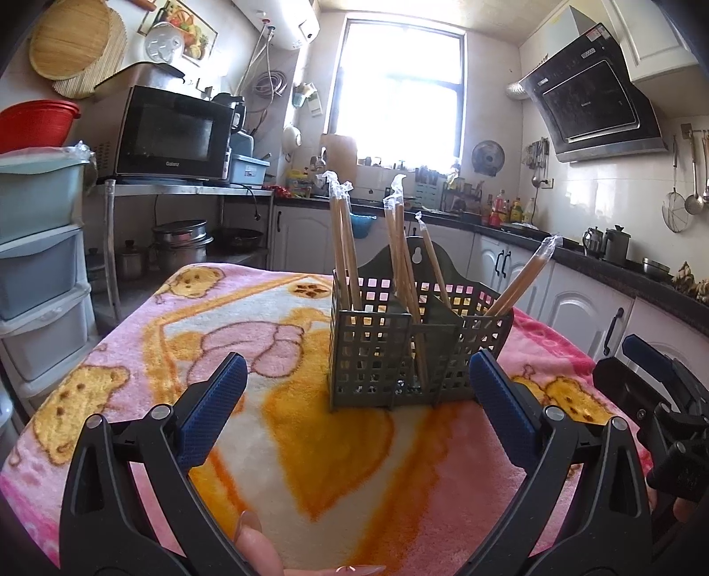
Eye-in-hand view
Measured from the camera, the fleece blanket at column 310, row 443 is 19.6 cm away.
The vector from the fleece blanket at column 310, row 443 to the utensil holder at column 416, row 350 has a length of 12.7 cm.
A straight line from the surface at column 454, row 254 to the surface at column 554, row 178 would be 94.8 cm long.
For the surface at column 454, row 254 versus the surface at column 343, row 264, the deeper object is the surface at column 454, row 254.
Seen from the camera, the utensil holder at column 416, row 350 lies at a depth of 24.5 cm.
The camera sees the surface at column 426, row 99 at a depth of 190.4 cm.
